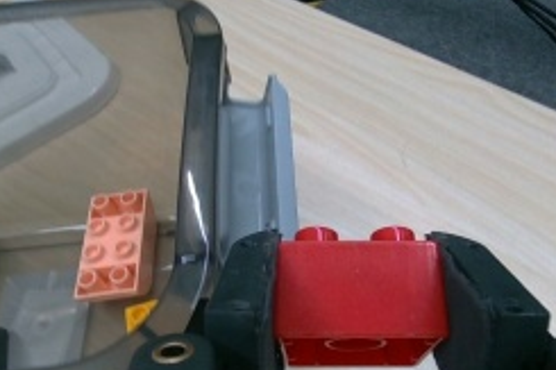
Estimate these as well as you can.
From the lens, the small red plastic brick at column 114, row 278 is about 245mm away.
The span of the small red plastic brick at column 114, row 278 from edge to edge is 34mm.
